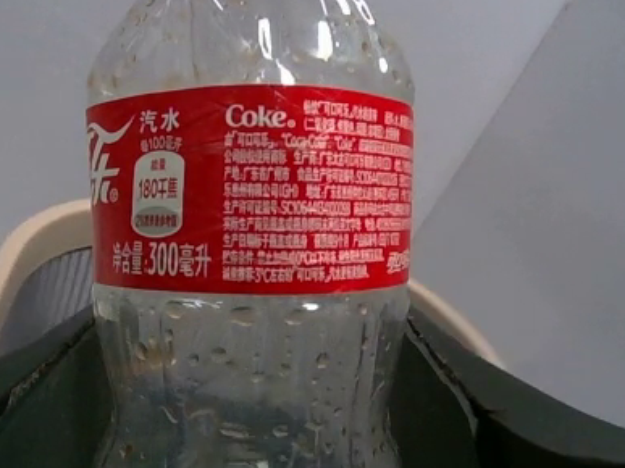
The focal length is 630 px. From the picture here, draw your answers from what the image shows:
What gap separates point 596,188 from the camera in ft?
1.616

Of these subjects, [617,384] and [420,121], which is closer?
[617,384]

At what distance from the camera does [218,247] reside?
0.320 feet

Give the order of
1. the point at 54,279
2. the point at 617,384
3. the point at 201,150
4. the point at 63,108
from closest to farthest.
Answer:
the point at 201,150
the point at 54,279
the point at 617,384
the point at 63,108

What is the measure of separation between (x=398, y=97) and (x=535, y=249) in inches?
17.70

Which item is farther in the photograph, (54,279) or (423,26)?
(423,26)

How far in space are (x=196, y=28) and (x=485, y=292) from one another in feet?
1.636

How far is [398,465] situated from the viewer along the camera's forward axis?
12.2 cm

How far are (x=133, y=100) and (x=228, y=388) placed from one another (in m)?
0.049

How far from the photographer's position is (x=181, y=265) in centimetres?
9.9

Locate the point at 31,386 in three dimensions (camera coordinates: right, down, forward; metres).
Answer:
(-0.042, 0.023, 0.091)

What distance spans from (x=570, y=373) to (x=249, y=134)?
439 millimetres

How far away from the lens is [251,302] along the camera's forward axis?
3.87 inches

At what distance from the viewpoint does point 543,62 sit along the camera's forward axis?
1.881ft

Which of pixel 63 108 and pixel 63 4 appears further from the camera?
pixel 63 108

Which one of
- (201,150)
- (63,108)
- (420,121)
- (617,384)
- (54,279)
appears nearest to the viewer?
(201,150)

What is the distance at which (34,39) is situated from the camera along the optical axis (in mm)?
454

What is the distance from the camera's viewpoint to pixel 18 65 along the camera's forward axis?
460 millimetres

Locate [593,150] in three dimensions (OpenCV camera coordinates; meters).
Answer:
(0.219, -0.065, 0.503)

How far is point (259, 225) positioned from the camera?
3.85 inches

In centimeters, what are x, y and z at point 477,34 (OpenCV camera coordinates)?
(14.4, -17.5, 56.4)

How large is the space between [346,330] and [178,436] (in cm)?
3.2

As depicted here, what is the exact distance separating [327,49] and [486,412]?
0.199 feet
